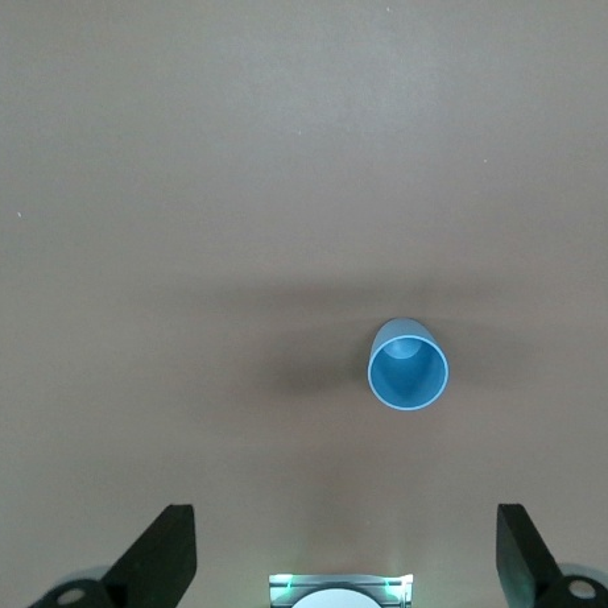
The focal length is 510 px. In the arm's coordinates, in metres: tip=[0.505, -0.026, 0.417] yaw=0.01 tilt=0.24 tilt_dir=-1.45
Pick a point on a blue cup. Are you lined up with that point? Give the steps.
Blue cup: at (409, 368)
Where the gripper would land: (359, 257)
Offset right in the image ≈ 0.053 m
Offset up in the image ≈ -0.124 m
Image right, in the arm's axes = (cos(yaw), sin(yaw)) = (cos(0.01), sin(0.01)) = (1.000, 0.010)
Image up, in the arm's axes = (-sin(yaw), cos(yaw)) = (-0.010, 1.000)
Move = offset right × image right + offset up × image up = 0.053 × (1.000, 0.010) + (-0.124) × (-0.010, 1.000) = (0.054, -0.123) m
Goal = tip + move = (0.505, -0.026) + (0.054, -0.123) = (0.559, -0.149) m
Length of the move = √(0.054² + (-0.123)²) = 0.134 m
Lined up (within 0.02 m)? 0.134 ≥ 0.02, so no
